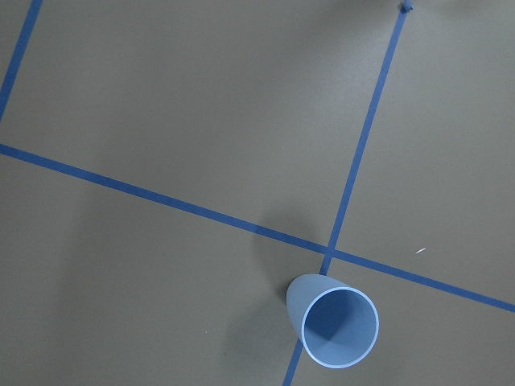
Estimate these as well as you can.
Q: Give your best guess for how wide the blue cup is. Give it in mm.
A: Looks like 77 mm.
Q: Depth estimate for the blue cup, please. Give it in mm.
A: It's about 430 mm away.
